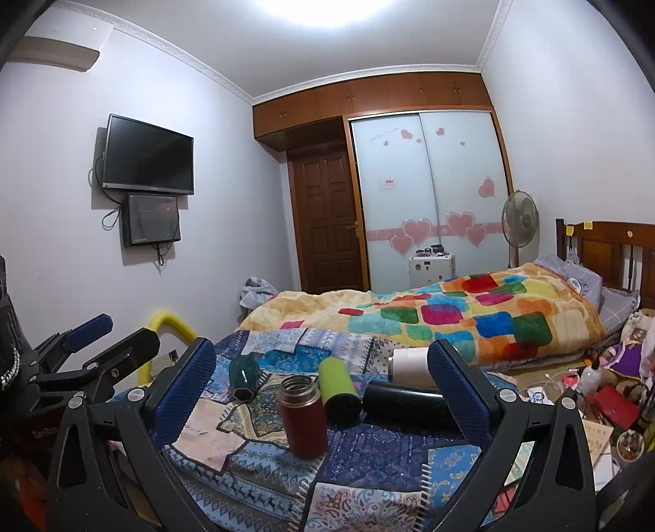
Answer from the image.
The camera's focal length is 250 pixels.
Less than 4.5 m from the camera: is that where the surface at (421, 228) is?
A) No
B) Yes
B
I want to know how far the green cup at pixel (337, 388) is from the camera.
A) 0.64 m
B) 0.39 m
B
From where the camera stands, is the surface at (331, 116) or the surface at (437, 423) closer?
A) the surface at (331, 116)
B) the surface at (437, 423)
B
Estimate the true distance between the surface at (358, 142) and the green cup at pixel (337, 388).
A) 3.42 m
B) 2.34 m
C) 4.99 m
B
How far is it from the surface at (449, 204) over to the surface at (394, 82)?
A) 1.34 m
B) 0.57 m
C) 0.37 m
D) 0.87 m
A
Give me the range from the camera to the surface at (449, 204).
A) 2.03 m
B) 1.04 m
A
